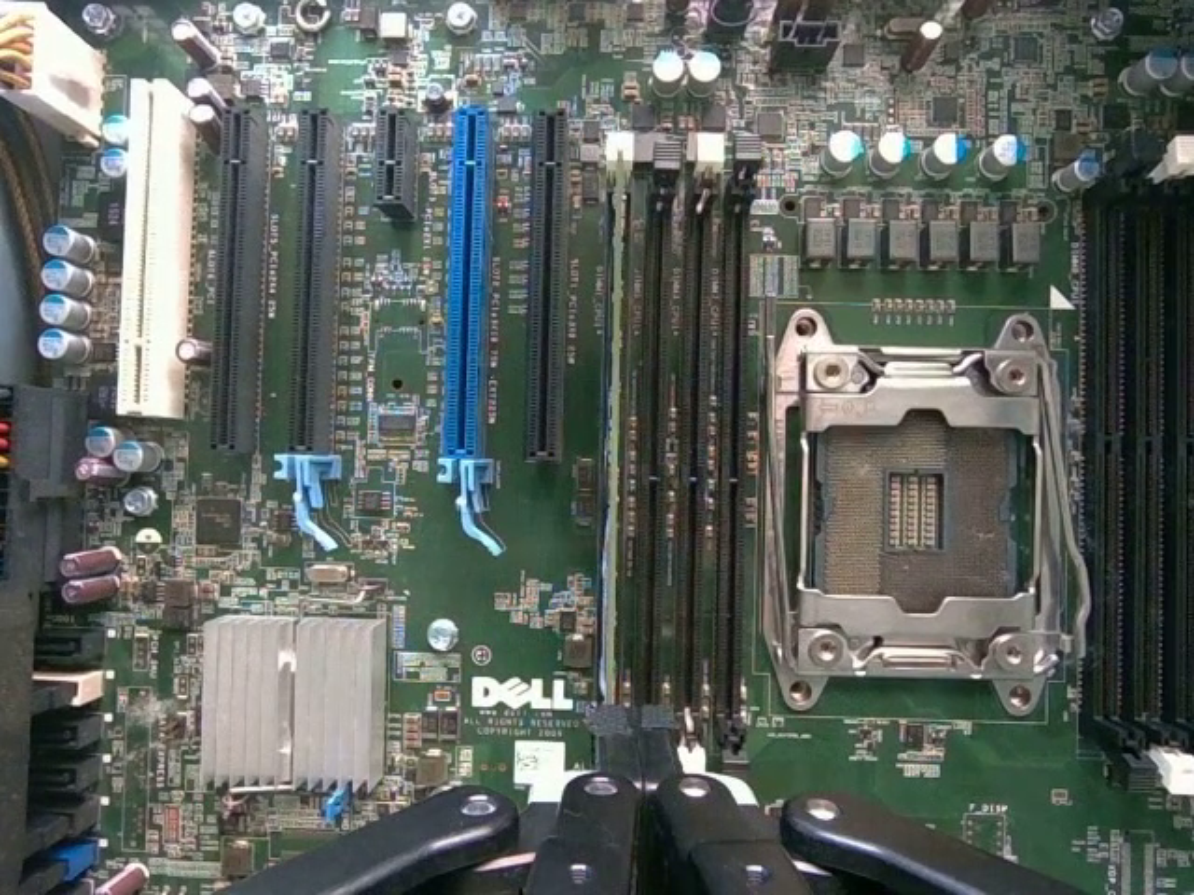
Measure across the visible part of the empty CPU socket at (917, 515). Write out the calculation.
Real size ≈ 8.4 cm
Opposite edges: (915, 677), (921, 349)
Size in the image = √((921 - 915)² + (677 - 349)²) = 328 px
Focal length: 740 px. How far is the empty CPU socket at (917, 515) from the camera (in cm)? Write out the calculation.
Depth = focal length × real size / size in the image = 740 × 8.4 / 328 = 19.0 cm
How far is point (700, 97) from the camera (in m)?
0.196
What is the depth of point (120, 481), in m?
0.195
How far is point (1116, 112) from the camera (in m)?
0.193
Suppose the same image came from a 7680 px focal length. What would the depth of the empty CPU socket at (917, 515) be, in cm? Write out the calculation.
Depth = focal length × real size / size in the image = 7680 × 8.4 / 328 = 196.7 cm
